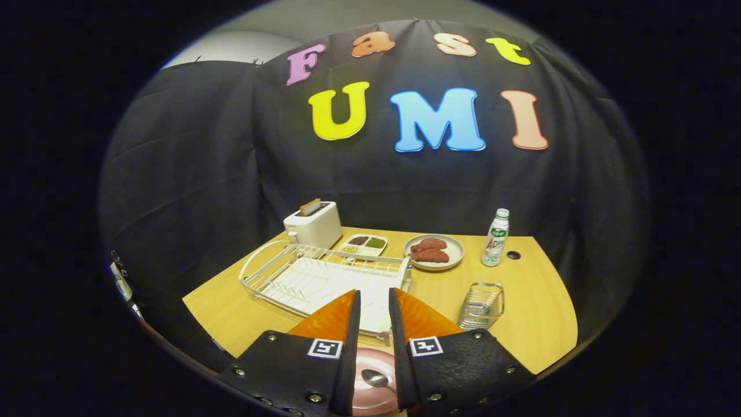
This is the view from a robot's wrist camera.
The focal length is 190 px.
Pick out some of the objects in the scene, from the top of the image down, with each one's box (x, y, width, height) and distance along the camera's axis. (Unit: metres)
1. colorful letter: [309, 82, 60, 58]; 0.762 m
2. colorful letter: [390, 88, 96, 64]; 0.568 m
3. white toaster: [284, 200, 59, 49]; 0.651 m
4. white bottle: [482, 209, 27, 57]; 0.449 m
5. white bowl: [403, 234, 62, 36]; 0.601 m
6. white divided tray: [338, 234, 50, 23]; 0.689 m
7. brown sausage: [410, 237, 37, 16]; 0.655 m
8. white dish rack: [240, 244, 172, 101]; 0.510 m
9. brown sausage: [409, 249, 40, 14]; 0.577 m

